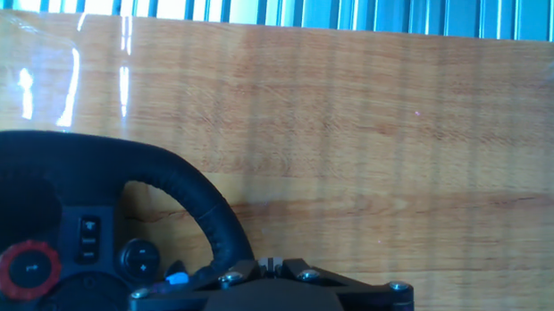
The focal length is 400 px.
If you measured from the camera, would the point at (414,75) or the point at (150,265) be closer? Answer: Of the point at (414,75) and the point at (150,265), the lower depth value goes to the point at (150,265).
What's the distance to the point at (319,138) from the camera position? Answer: The distance between the lens and the point at (319,138) is 434 millimetres.
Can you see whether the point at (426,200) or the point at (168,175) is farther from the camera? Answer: Looking at the point at (426,200) and the point at (168,175), the one further back is the point at (426,200).
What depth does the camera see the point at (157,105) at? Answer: The z-distance from the camera to the point at (157,105) is 436 millimetres.
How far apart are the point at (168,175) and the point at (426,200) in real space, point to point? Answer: Straight-line distance, the point at (168,175) to the point at (426,200): 271 millimetres.
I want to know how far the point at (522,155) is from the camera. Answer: Seen from the camera, the point at (522,155) lies at a depth of 435 millimetres.
